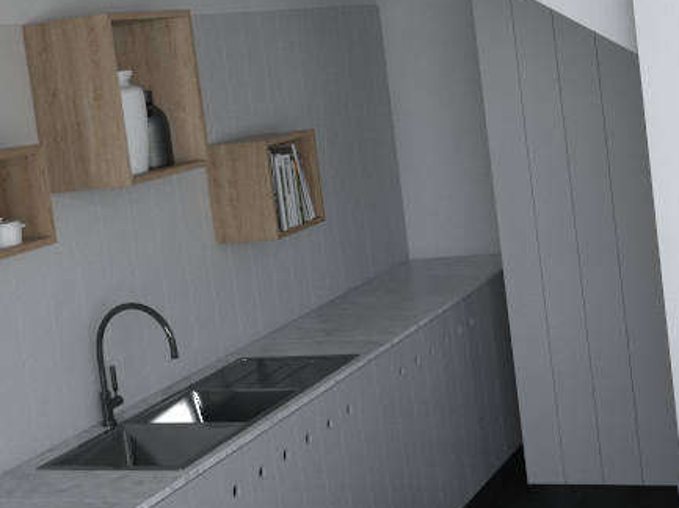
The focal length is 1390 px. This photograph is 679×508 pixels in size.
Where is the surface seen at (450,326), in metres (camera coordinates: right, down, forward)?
(0.43, 0.28, 5.32)

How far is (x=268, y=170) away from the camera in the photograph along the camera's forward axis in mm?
4723

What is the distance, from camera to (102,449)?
398 centimetres

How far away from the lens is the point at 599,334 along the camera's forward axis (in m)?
5.30

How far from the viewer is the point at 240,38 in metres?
5.10

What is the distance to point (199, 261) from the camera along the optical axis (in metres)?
4.75

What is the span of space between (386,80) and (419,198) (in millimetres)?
567

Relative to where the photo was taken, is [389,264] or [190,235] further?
[389,264]

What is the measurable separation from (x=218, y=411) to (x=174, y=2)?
1.40 metres

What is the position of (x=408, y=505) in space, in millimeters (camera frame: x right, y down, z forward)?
(241, 866, 4835)

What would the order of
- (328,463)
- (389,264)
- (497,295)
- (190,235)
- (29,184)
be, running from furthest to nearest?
(389,264) → (497,295) → (190,235) → (328,463) → (29,184)

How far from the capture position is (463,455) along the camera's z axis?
5362mm

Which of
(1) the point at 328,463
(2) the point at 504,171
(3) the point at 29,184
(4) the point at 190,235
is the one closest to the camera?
(3) the point at 29,184

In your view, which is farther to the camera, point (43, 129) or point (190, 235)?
point (190, 235)

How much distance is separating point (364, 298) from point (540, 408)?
0.82m

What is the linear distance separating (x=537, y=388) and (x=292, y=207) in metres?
1.28

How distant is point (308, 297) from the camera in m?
5.50

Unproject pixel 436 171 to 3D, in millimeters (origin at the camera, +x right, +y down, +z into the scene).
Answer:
(447, -380, 6371)

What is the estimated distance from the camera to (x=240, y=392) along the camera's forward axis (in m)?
4.37

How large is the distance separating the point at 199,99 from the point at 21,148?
0.86 metres

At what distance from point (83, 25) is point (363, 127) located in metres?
2.40

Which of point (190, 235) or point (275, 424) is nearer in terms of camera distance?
point (275, 424)

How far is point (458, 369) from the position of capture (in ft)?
17.6
